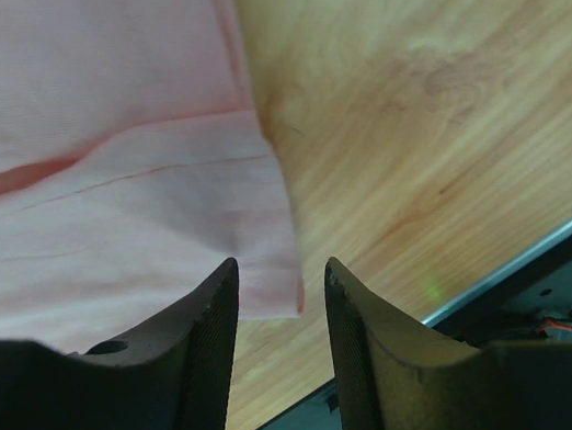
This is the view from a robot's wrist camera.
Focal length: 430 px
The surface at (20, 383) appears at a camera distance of 3cm.
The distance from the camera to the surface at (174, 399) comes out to 6cm.
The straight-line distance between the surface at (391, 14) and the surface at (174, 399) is 11cm.
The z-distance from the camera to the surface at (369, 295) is 11cm.
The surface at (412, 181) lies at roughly 16cm from the camera.
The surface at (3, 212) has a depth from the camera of 13cm.
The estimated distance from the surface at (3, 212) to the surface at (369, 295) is 11cm.
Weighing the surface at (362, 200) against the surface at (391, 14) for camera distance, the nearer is the surface at (391, 14).
